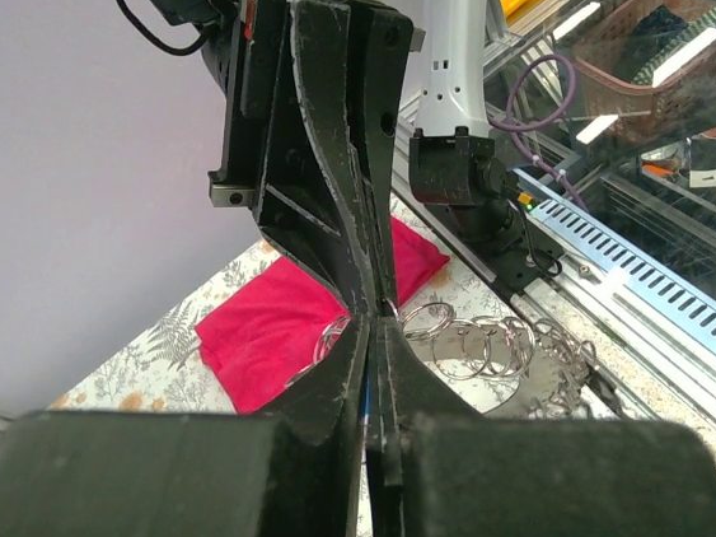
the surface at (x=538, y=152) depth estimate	0.62 metres
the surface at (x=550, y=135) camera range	0.64 metres
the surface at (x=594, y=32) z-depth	0.72 metres
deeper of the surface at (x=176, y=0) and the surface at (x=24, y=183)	the surface at (x=24, y=183)
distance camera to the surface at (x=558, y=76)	0.70 metres
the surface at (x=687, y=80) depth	0.59 metres
